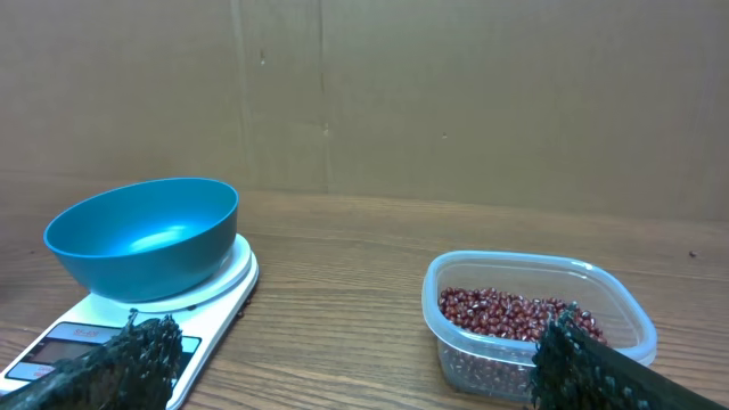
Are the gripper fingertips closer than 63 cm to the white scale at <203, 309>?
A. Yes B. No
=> A
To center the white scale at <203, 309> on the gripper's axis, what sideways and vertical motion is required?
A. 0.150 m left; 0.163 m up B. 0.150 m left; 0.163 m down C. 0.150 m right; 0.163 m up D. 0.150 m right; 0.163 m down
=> B
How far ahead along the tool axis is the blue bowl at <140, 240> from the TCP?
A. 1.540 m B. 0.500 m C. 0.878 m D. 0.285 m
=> D
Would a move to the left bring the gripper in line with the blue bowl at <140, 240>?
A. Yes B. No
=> A
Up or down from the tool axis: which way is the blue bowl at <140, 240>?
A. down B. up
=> A
